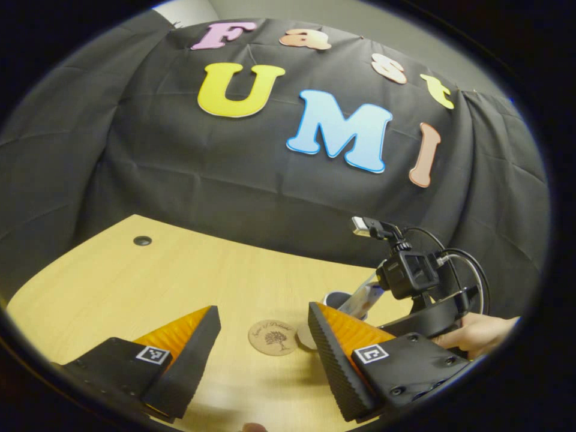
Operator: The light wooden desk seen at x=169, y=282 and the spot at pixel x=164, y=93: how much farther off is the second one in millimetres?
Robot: by 223 millimeters
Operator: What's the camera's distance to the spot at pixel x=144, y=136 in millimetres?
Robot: Estimated at 655 millimeters.
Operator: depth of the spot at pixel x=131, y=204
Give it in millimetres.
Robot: Approximately 746 millimeters.
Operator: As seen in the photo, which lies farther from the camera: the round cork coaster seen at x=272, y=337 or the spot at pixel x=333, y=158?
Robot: Probably the spot at pixel x=333, y=158.
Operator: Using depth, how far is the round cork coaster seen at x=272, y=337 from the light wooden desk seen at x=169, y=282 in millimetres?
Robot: Best guess: 287 millimeters.
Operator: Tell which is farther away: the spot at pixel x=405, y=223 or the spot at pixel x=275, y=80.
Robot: the spot at pixel x=405, y=223
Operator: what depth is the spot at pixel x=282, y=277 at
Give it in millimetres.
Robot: Maybe 569 millimeters.
